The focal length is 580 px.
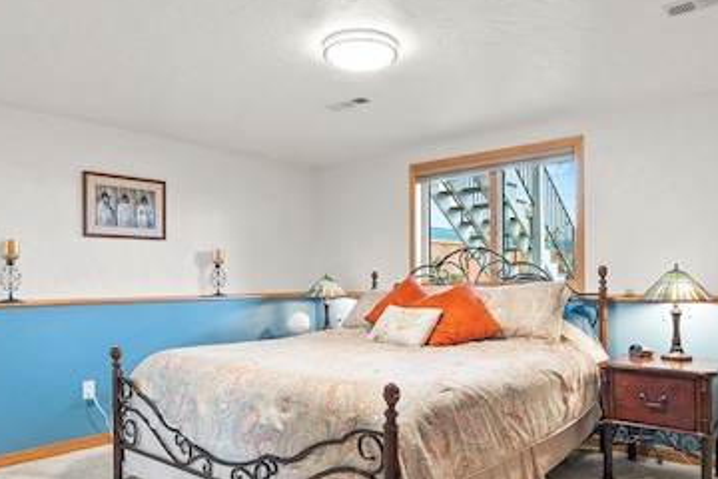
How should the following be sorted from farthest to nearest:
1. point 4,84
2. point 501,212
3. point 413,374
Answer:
point 501,212
point 4,84
point 413,374

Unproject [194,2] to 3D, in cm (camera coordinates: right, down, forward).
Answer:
(-67, -96, 252)

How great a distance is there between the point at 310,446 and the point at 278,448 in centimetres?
19

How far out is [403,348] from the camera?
3300 millimetres

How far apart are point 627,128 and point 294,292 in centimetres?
319

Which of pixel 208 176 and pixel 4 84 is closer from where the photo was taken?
pixel 4 84

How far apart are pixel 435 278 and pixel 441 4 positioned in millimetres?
2625

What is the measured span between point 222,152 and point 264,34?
7.89 ft

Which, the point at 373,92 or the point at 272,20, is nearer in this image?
the point at 272,20

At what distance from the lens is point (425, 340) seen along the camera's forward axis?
11.2 ft

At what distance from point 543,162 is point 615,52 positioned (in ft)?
4.47

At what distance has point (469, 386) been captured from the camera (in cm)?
233

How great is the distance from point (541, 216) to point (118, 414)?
155 inches

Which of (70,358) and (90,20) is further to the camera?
(70,358)

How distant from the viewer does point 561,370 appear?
9.61 ft

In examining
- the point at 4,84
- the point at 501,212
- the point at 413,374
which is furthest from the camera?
the point at 501,212

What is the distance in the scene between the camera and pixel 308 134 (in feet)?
15.2

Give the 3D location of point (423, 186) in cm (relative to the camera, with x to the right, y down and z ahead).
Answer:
(57, -44, 499)

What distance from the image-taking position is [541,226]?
539cm

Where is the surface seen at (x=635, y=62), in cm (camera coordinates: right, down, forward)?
(145, -92, 305)

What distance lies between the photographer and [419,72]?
3.26 metres

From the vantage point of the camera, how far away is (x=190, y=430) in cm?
275

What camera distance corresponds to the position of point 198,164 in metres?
4.90
